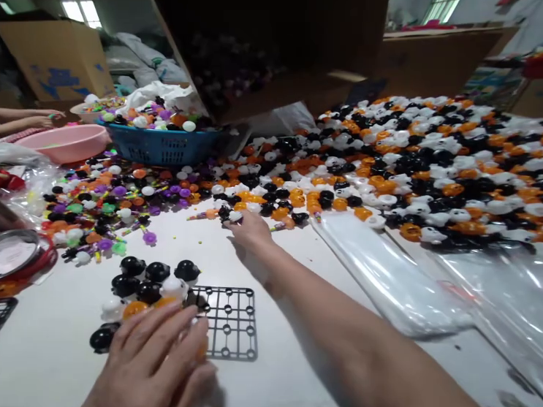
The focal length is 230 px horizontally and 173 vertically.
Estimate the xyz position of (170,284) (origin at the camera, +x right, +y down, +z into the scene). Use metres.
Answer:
(-0.143, 0.152, 0.314)

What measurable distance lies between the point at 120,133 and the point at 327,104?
90.3cm

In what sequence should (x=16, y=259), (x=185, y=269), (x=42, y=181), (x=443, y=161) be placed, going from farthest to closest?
(x=443, y=161)
(x=42, y=181)
(x=16, y=259)
(x=185, y=269)

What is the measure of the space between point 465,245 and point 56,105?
242.3 cm

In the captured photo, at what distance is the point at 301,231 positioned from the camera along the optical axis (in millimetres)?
602

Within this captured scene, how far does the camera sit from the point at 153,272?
1.093ft

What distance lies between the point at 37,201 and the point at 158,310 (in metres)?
0.643

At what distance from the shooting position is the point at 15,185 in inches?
19.51

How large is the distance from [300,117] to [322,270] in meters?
0.714

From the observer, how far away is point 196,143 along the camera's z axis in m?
0.599

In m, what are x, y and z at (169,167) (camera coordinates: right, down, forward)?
(-0.303, -0.144, 0.639)

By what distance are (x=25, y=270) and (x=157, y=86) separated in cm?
126.4

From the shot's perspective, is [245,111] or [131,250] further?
[245,111]

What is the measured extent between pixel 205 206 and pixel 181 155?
0.671ft

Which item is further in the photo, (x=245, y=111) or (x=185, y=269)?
(x=245, y=111)

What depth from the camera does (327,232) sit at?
58.6cm

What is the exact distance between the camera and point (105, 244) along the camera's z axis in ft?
1.450

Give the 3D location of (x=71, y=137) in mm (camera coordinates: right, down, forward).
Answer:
(-770, -342, 732)

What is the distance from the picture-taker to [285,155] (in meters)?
0.775

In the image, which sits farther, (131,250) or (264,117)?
(264,117)

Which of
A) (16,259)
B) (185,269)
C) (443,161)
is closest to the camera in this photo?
(185,269)

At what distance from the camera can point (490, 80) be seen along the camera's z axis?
7.074ft

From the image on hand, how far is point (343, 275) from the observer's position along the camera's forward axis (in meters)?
0.514
